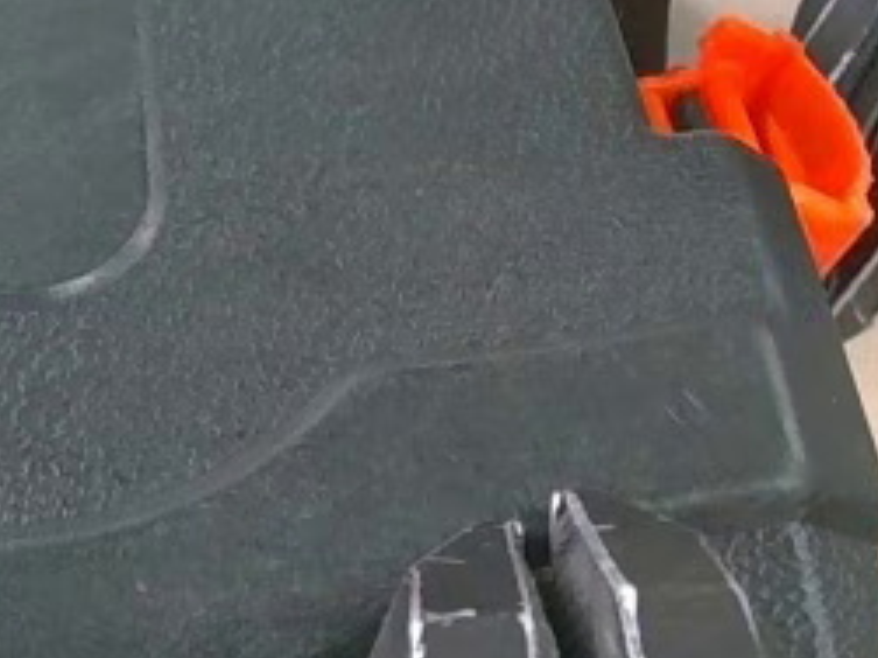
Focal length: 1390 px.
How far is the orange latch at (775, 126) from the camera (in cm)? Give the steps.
Actual span ≈ 2.5 cm
Edges: (699, 59), (872, 212)
Span in the image = √((872 - 699)² + (212 - 59)²) = 231 px
Depth = focal length × actual span / span in the image = 1390 × 2.5 / 231 = 15.0 cm
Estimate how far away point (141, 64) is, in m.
0.133
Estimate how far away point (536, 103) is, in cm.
13.1
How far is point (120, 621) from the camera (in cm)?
9.4
